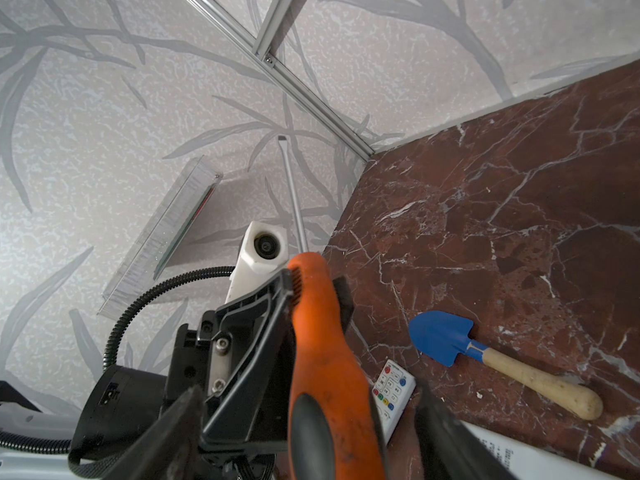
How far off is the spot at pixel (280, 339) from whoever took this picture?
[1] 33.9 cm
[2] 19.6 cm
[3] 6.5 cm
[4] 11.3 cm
4
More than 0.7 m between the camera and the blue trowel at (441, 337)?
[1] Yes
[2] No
2
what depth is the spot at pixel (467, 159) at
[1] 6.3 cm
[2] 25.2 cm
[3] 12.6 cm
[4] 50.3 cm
4
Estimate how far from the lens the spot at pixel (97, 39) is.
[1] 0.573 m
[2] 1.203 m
1
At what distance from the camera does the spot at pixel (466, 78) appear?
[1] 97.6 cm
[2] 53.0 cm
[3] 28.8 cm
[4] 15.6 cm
2
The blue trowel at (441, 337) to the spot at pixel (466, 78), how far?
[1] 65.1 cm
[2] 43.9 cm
2
